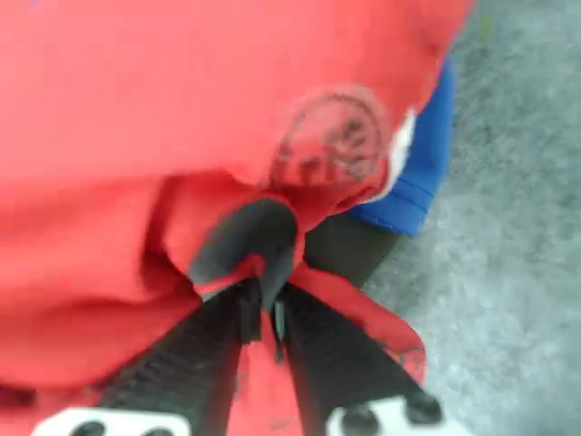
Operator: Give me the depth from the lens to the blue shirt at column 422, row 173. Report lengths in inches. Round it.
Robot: 6 inches.
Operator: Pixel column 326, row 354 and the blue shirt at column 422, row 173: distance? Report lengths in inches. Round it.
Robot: My estimate is 3 inches.
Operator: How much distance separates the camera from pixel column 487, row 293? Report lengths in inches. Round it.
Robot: It's roughly 7 inches from the lens.
